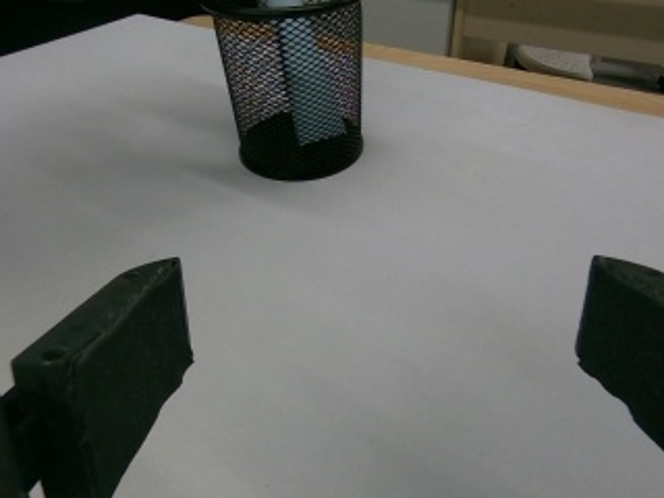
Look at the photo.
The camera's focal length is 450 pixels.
(1) Am I right that the point at 194,465 is closer to the camera than the point at 438,194, or not?
Solution: yes
(2) Estimate how far from the lens the point at 75,67 is.
Solution: Close to 44.7 cm.
(3) From the camera, how far is the point at 521,250?
Solution: Maybe 22.1 cm.
(4) How far is the point at 262,372 from the point at 194,465?
Solution: 4.0 cm or so.
(5) Farther one, the point at 262,372 or the point at 353,181?
Solution: The point at 353,181 is deeper.
